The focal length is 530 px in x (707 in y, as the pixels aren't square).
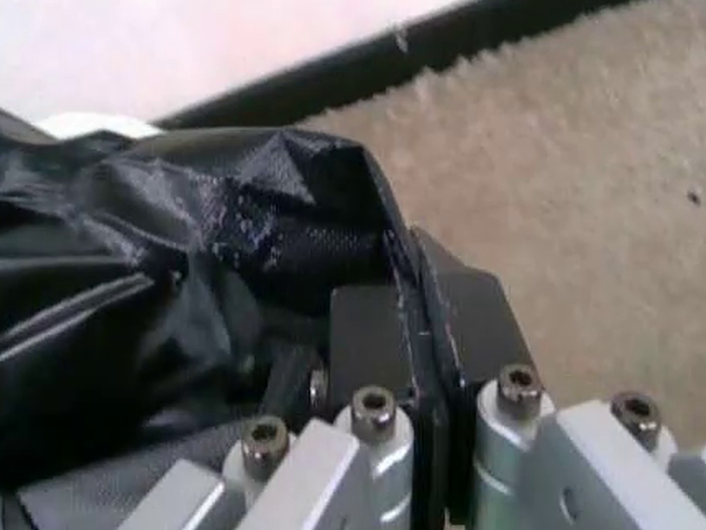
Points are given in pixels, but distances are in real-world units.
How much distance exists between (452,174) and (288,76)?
0.173 m

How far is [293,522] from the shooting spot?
6.6cm

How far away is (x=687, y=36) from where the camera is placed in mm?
459

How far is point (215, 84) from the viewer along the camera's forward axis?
517 mm

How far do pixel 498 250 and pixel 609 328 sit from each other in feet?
0.318

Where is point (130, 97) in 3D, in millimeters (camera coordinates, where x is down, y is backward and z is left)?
(-124, -517, 220)

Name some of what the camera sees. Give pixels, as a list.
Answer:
- film [414, 325]
- garbage bag [35, 337]

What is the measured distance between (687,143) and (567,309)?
0.143 metres

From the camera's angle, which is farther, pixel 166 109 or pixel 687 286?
pixel 166 109

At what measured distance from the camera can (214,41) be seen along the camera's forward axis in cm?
47.8

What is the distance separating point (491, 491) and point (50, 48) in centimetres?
50.6

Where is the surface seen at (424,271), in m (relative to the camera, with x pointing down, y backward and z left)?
(0.001, -0.121, -0.016)

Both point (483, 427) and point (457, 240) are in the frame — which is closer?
point (483, 427)

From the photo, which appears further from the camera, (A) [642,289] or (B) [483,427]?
(A) [642,289]

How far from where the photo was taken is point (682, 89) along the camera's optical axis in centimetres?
44.5

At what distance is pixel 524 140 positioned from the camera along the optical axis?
0.473 meters

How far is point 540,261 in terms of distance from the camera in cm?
43.5

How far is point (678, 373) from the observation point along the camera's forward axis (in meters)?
0.376
